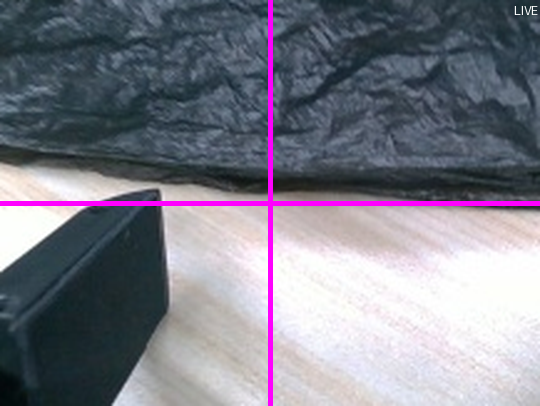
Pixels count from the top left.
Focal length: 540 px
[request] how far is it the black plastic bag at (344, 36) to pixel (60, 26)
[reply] about 7.6 centimeters
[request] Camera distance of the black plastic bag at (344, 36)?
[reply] about 12.8 centimeters
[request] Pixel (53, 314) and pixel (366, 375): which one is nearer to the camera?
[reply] pixel (53, 314)
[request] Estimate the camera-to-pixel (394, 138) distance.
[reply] about 12.3 centimeters
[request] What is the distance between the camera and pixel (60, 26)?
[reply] about 15.0 centimeters
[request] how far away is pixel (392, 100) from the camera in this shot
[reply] about 12.5 centimeters
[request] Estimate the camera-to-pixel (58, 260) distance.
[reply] about 7.2 centimeters
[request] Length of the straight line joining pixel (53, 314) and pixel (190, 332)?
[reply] about 6.4 centimeters
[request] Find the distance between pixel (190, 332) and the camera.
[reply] about 12.8 centimeters
